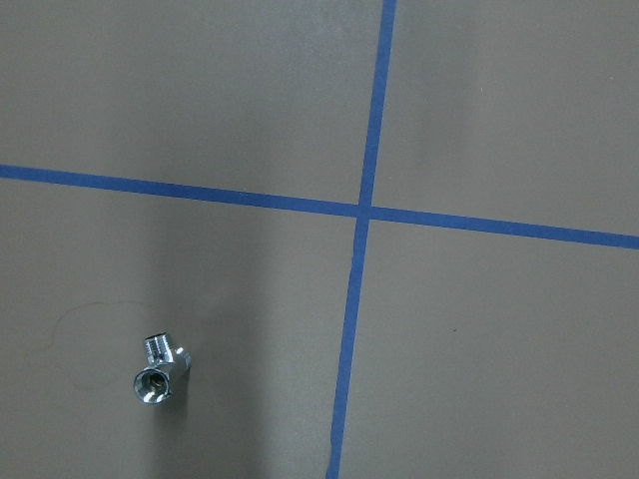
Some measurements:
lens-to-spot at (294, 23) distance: 35.0 centimetres.
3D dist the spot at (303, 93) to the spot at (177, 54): 10.0 centimetres.
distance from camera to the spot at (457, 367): 36.2 centimetres.
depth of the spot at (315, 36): 35.1 centimetres.
